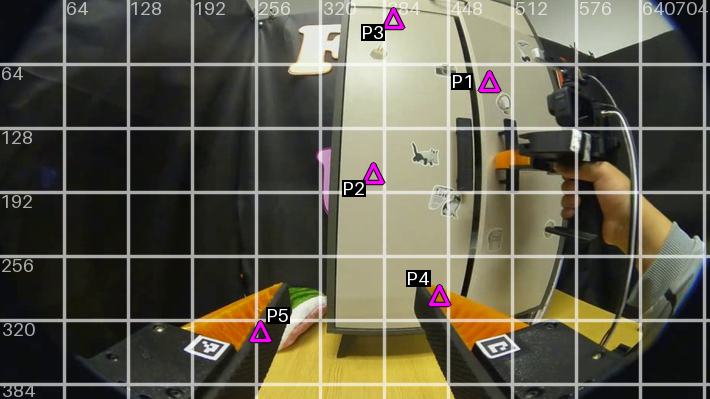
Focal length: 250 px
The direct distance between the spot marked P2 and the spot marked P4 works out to 12.4 inches.
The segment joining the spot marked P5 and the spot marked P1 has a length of 20.0 inches.
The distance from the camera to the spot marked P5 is 3.6 inches.
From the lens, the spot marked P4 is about 5.1 inches away.
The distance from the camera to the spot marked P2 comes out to 16.7 inches.
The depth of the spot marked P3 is 15.9 inches.
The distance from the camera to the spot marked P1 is 14.3 inches.
